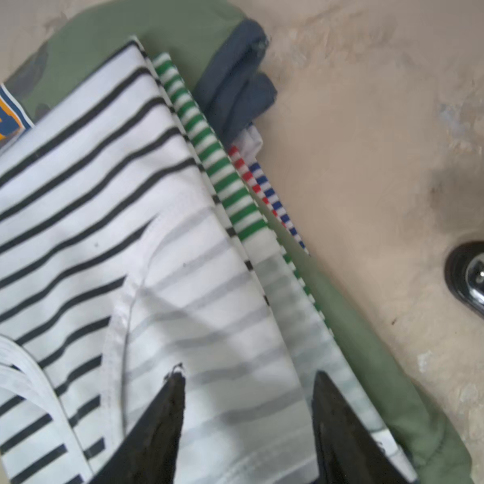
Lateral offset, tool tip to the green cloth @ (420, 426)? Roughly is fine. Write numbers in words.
Nine centimetres right.
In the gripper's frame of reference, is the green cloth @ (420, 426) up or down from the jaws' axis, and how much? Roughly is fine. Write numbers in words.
Six centimetres down.
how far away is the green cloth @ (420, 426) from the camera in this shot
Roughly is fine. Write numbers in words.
Fourteen centimetres.
